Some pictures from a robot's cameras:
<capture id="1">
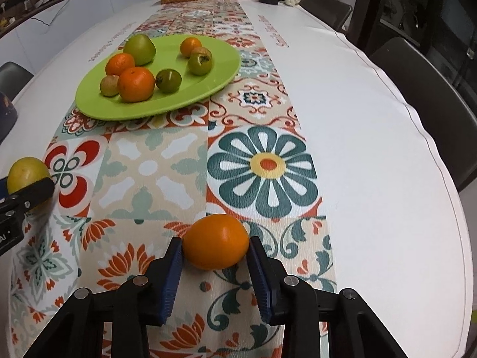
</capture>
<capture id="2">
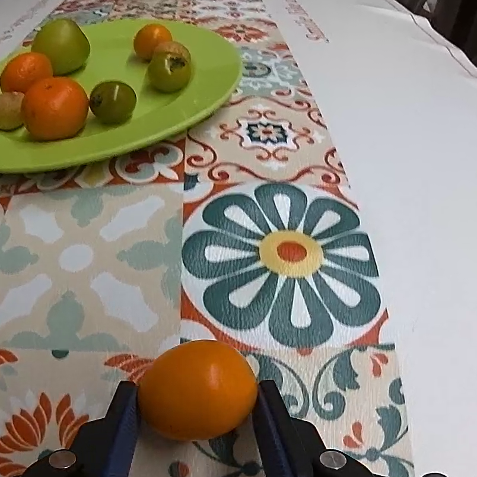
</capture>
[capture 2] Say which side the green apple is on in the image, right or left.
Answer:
left
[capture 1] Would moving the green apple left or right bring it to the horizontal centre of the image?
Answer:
right
